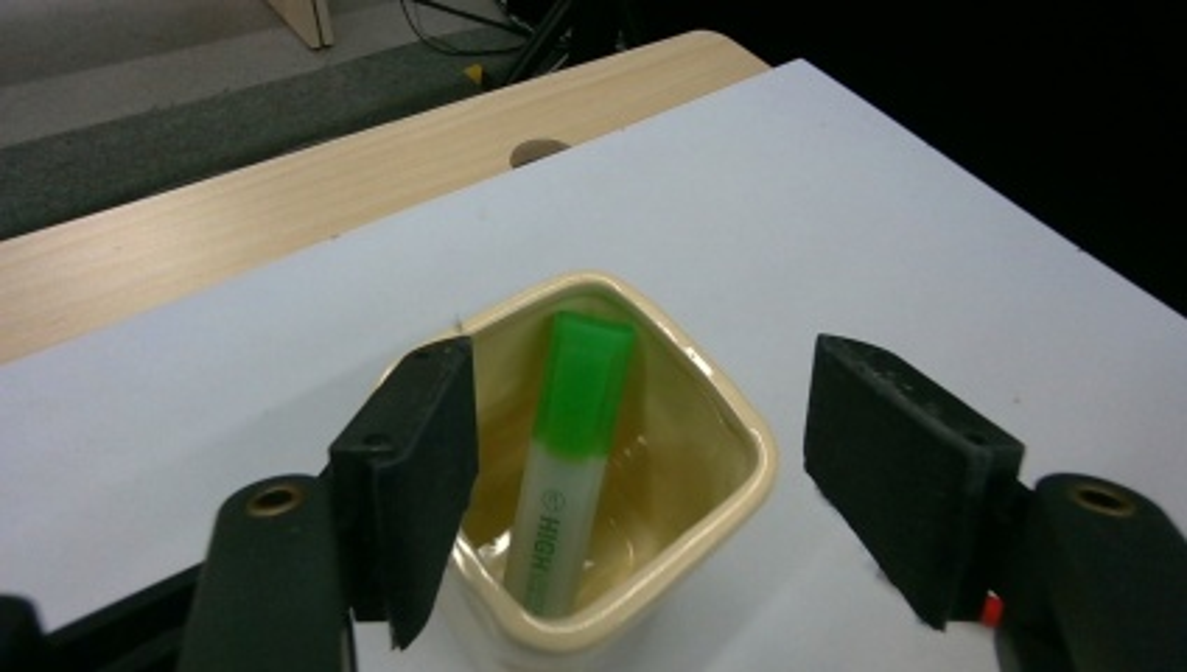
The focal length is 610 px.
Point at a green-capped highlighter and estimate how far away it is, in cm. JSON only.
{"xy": [592, 345], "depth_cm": 17.2}
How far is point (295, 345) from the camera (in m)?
0.28
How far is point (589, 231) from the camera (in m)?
0.35
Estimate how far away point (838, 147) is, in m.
0.43
